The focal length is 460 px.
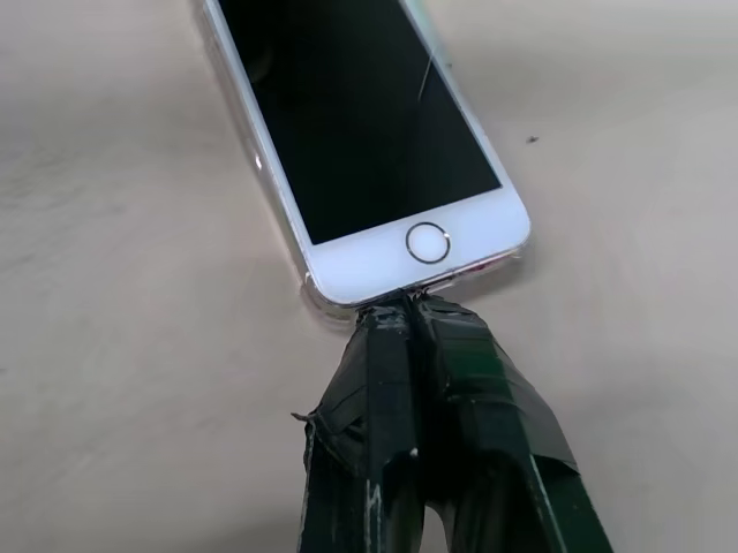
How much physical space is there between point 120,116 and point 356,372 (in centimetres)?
9.5

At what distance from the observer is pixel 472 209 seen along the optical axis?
0.368 ft

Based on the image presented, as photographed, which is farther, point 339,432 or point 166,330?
point 166,330

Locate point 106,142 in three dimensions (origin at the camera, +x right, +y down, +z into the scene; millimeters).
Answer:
(-64, -34, 112)

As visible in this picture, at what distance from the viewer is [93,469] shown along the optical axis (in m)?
0.092

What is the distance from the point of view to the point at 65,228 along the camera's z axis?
0.105 meters

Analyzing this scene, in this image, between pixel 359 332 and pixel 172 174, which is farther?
pixel 172 174

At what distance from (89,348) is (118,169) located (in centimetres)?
4.4

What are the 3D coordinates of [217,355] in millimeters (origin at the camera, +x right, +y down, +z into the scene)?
(-33, 18, 102)

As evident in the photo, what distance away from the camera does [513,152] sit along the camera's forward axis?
0.423ft

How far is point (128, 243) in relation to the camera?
4.18 inches

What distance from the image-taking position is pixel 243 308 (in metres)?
0.105

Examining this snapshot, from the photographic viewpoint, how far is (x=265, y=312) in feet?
0.347

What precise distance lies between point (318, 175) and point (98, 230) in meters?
0.053

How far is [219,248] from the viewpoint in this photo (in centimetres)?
10.8

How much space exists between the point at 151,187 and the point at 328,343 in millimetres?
58

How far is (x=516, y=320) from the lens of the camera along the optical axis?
0.115 meters

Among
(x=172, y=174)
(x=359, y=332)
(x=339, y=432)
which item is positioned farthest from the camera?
(x=172, y=174)

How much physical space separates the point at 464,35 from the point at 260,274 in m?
0.096

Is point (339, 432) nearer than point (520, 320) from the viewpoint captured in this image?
Yes

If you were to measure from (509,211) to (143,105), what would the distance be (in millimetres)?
97

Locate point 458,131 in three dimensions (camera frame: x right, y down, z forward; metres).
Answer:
(0.025, -0.038, 0.120)

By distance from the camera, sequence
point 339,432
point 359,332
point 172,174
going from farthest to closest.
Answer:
point 172,174
point 359,332
point 339,432
